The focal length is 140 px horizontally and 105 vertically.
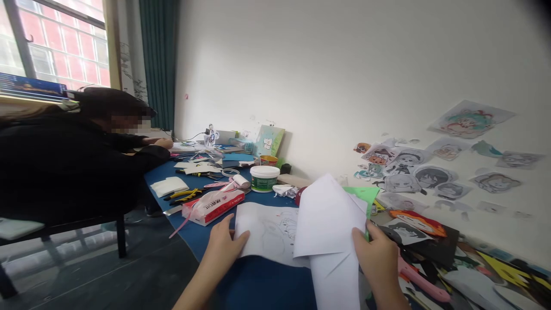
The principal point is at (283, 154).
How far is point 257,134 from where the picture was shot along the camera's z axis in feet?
3.367

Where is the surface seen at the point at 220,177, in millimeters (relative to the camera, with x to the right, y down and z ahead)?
(-306, 149, 665)

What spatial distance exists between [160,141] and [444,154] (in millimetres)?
1324

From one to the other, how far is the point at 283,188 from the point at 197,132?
1.527 meters

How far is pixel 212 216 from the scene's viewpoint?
1.240ft

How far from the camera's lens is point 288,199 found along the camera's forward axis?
0.547 metres

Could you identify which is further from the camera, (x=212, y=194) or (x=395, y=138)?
(x=395, y=138)

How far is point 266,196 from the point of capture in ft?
1.831

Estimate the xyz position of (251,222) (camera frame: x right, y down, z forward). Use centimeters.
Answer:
(-8.7, 24.1, 36.6)

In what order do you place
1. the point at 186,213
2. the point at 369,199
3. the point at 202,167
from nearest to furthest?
1. the point at 369,199
2. the point at 186,213
3. the point at 202,167

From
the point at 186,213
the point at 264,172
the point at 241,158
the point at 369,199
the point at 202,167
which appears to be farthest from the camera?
the point at 241,158

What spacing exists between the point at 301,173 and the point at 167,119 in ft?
7.416

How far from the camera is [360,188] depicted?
0.406 m

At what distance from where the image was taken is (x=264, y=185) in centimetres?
56.9

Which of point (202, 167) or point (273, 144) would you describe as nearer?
point (202, 167)

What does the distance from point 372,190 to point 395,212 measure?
1.078 ft

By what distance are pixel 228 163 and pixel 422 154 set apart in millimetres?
901

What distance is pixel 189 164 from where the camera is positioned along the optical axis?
0.726 metres

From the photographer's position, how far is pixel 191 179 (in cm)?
59.9

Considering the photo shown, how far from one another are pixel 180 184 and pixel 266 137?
599 mm

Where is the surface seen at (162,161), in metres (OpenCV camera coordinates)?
(-0.617, 0.050, 0.702)

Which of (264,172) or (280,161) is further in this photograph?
(280,161)

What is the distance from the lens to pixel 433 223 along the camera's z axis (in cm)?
50.5
